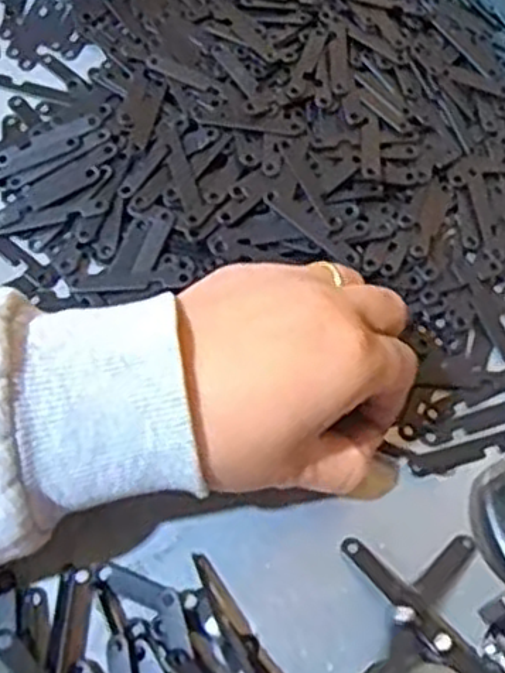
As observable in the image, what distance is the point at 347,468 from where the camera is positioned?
0.338 m

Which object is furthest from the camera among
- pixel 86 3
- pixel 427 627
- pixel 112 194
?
pixel 86 3

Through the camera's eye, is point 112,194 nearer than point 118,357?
No

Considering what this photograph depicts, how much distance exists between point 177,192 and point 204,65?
3.02 inches

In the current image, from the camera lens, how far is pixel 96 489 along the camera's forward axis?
29.3 centimetres

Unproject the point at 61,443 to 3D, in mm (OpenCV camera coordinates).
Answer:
(-59, 33, 284)

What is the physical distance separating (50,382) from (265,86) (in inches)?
8.16

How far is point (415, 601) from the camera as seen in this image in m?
0.341

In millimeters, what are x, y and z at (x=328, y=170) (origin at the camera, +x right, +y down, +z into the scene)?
(35, -77, 412)

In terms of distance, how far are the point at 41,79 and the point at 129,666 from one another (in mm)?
273

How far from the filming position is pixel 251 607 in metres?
0.344

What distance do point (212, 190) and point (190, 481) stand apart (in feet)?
0.505

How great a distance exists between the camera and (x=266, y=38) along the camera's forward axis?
0.442 meters

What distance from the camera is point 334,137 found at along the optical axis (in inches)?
16.52

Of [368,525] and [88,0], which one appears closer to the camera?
[368,525]

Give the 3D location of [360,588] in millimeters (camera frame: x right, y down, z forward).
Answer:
(40, 93, 351)

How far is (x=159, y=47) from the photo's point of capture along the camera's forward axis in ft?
1.433

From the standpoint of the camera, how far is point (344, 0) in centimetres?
45.7

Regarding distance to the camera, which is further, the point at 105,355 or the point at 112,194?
the point at 112,194

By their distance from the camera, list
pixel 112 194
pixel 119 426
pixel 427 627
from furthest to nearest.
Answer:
pixel 112 194, pixel 427 627, pixel 119 426

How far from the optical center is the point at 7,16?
452 mm

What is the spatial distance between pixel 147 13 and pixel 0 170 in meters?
0.119

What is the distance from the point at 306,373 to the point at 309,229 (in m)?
0.115
